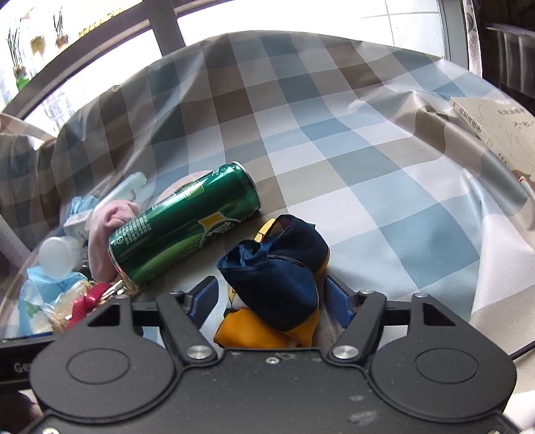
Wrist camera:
Width of the green can please. A rough figure will do.
~52 mm

What's the depth of the green can in this frame? A rough figure will do.
~199 mm

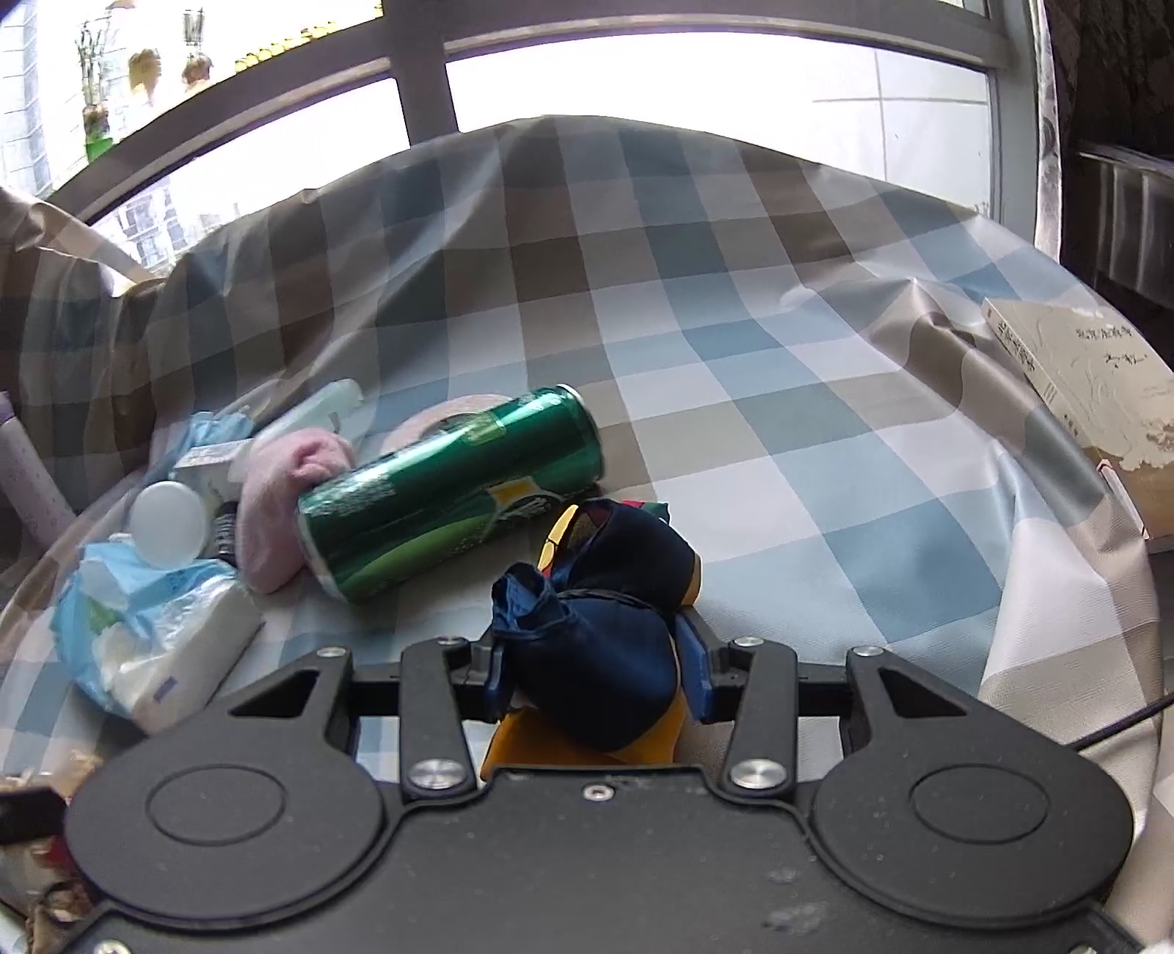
What's the depth of the pink sock in this frame? A rough figure will do.
~228 mm

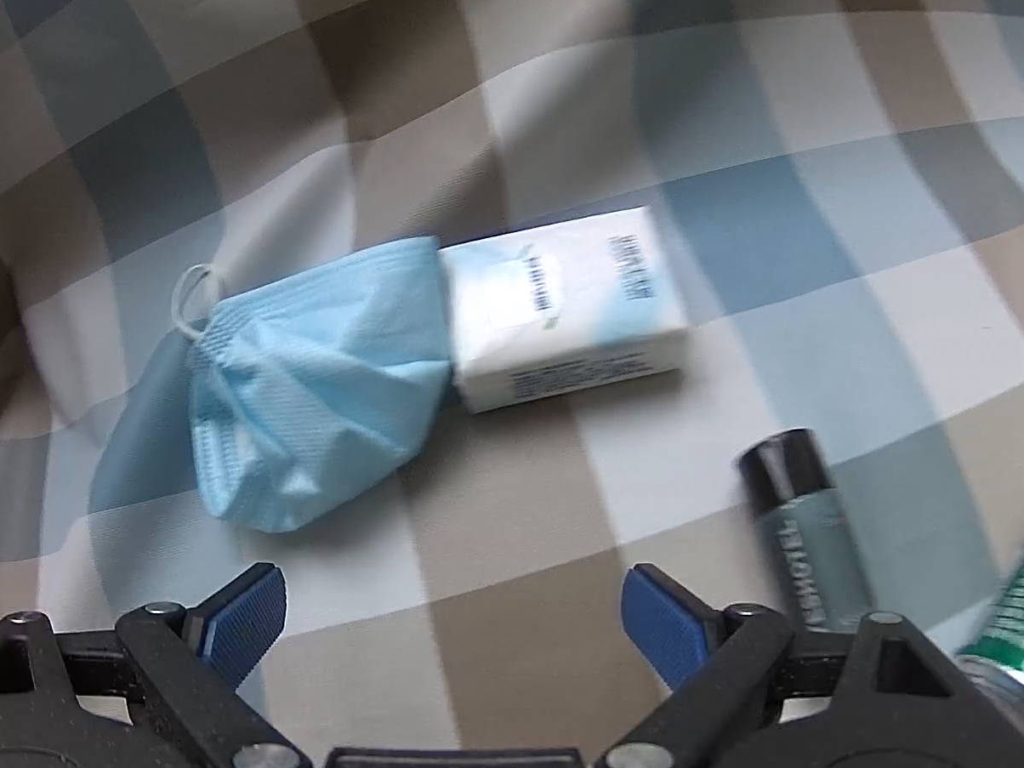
What's the depth of the small white tissue packet in this frame? A rough figure will do.
~189 mm

